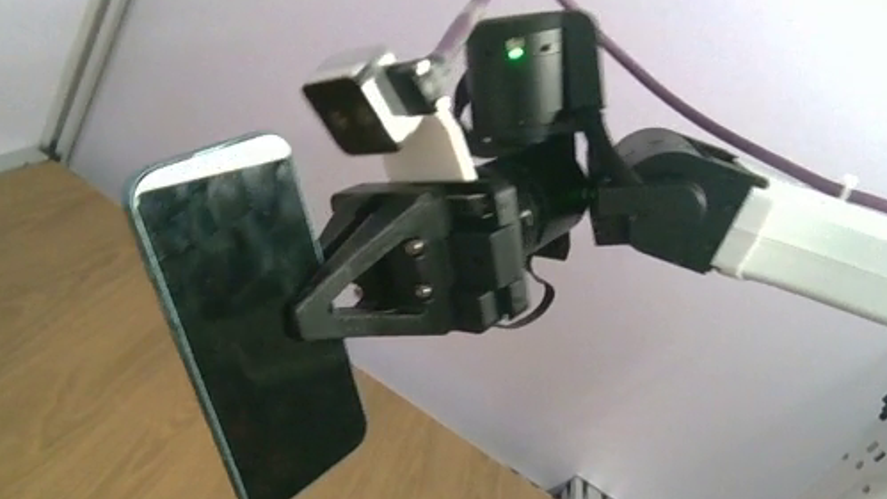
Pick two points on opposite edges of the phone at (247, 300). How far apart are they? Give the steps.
True span ≈ 14.1 cm
Endpoints: (199, 152), (307, 485)
Span in the image = √((307 − 199)² + (485 − 152)²) = 350 px
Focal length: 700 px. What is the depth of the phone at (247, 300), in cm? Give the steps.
Distance from the camera = focal length × true span / span in the image = 700 × 14.1 / 350 = 28.2 cm
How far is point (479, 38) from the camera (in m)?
0.344
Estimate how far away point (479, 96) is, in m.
0.359
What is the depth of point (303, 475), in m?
0.295
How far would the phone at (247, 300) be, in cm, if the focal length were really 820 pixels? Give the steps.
Distance from the camera = focal length × true span / span in the image = 820 × 14.1 / 350 = 33.0 cm
